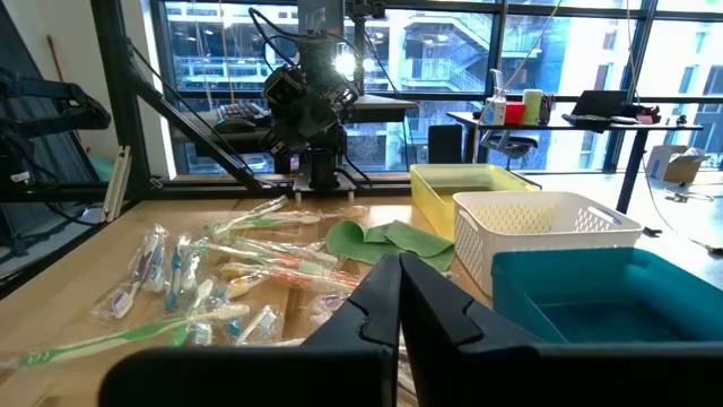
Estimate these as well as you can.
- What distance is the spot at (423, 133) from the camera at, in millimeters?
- 3556 mm
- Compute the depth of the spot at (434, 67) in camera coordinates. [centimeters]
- 343.1 cm
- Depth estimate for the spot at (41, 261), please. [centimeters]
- 47.4 cm
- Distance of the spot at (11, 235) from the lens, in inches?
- 87.8 in
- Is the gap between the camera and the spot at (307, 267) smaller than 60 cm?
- yes
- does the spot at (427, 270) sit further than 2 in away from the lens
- yes
